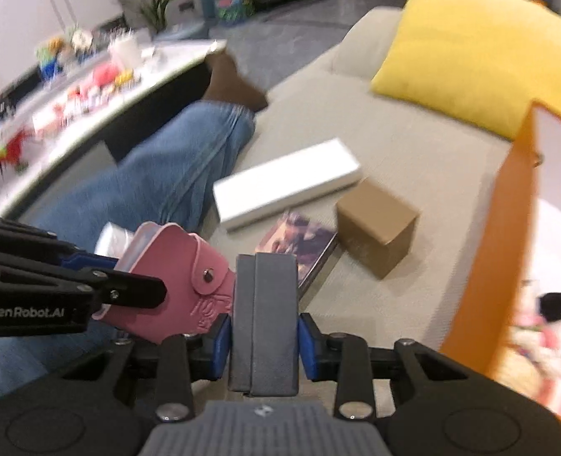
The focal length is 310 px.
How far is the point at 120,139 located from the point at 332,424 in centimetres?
80.2

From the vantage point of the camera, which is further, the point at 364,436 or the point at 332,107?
the point at 332,107

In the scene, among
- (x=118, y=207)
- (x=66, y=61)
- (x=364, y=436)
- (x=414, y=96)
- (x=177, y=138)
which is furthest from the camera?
(x=66, y=61)

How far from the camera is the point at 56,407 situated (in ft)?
0.147

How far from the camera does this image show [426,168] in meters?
0.340

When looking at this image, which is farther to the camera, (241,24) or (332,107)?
(241,24)

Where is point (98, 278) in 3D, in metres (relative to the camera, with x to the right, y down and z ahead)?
(-0.076, 0.020, 0.113)

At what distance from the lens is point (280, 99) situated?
515mm

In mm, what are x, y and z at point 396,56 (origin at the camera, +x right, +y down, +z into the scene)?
(185, -273, 418)

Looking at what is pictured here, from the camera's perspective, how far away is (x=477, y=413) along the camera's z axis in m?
0.048

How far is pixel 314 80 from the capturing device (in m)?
0.551

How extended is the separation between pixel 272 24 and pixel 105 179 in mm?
2555

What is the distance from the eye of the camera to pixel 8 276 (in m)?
0.075

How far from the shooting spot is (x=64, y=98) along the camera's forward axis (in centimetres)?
76.1

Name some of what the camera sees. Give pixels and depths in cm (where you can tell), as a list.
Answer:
- brown cube box (375, 225): 23.1 cm
- picture-covered box (299, 240): 27.9 cm
- dark grey box (264, 321): 12.5 cm
- white table (76, 128): 63.1 cm
- white flat box (287, 183): 31.2 cm
- orange bin (553, 333)

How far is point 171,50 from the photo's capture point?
859mm

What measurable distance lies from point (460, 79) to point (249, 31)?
230.9 centimetres

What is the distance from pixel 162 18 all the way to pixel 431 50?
2338 mm
